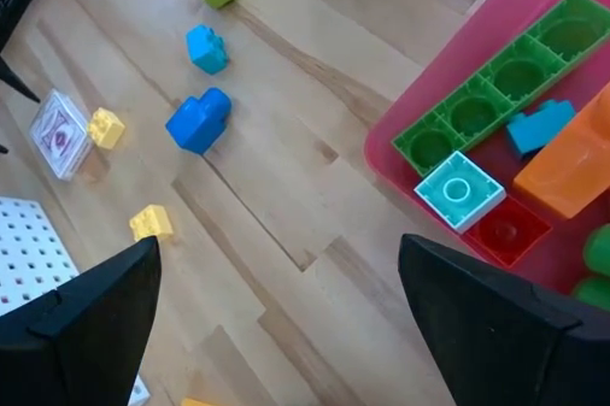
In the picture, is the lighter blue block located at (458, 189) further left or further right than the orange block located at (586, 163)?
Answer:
left
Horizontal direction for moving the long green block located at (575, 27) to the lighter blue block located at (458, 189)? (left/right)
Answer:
left
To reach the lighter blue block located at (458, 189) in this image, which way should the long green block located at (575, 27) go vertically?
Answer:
down
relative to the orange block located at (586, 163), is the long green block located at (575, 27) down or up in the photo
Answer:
up
